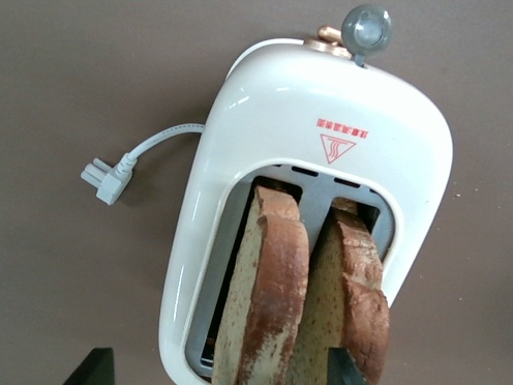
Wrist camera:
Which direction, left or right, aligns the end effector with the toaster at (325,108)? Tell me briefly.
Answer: Looks like right.
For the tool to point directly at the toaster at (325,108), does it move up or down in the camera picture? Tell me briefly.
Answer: Shift up.
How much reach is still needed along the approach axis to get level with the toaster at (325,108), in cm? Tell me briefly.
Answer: That'd be 2.4 cm.
